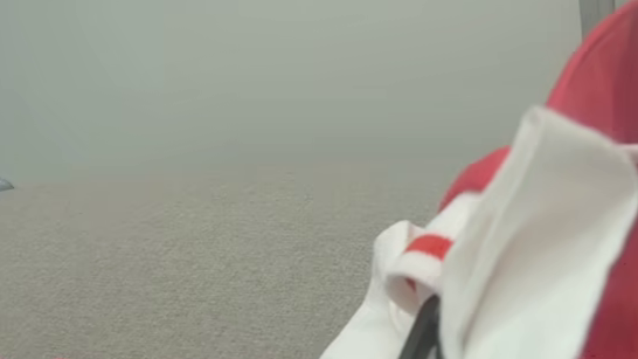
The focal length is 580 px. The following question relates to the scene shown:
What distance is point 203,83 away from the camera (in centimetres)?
84.3

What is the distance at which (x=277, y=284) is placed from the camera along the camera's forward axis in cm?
34.5

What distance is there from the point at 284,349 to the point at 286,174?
0.22 metres

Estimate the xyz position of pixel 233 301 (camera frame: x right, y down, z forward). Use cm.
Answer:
(-4.9, 7.0, 34.6)

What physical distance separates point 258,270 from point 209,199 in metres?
0.15

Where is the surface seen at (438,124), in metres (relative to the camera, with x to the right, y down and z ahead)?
(0.147, -0.070, 0.718)

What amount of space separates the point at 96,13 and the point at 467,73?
49.1cm

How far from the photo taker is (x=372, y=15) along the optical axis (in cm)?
68.7

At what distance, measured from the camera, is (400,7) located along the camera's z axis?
2.191 feet

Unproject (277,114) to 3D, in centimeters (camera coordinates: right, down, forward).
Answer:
(-5.1, -8.5, 81.8)

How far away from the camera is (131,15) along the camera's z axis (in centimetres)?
83.6

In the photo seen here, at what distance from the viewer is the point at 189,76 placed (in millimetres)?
847

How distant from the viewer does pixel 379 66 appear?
0.71 m

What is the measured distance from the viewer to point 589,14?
0.58 meters

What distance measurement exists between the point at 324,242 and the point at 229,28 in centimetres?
47.7

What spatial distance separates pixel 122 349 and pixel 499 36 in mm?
489

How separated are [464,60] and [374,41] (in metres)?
0.11

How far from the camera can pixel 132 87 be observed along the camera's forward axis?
2.953 feet
